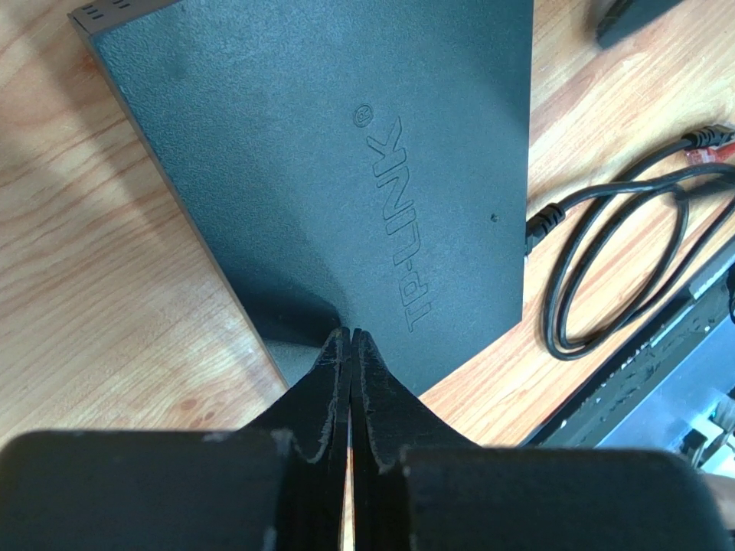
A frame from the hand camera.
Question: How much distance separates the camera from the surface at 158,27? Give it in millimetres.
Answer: 86

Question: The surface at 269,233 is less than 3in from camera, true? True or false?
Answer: false

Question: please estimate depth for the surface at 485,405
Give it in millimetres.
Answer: 308

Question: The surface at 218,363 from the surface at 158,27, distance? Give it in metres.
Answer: 0.108

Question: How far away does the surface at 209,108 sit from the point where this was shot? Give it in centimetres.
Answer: 9.8

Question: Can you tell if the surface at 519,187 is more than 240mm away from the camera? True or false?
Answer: false

